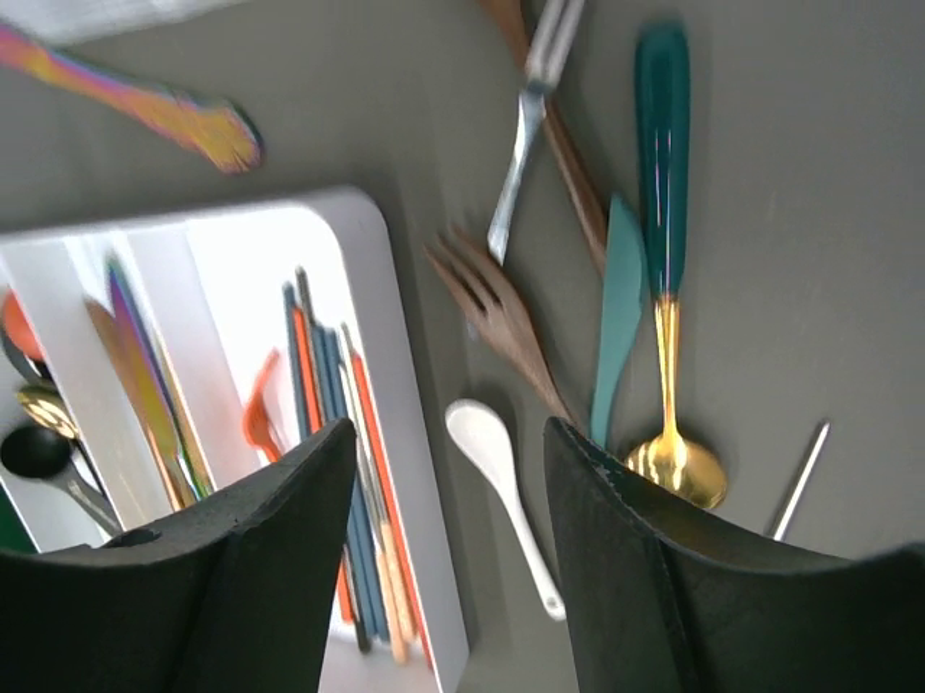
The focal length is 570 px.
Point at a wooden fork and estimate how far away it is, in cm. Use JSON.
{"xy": [486, 296], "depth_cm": 21.3}
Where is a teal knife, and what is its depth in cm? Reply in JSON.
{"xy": [625, 275], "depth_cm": 19.3}
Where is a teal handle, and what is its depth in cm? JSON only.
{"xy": [662, 64], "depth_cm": 16.6}
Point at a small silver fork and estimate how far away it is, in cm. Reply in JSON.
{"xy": [554, 36], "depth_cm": 17.5}
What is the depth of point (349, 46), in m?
0.202
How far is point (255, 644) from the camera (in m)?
0.075
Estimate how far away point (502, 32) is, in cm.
17.7
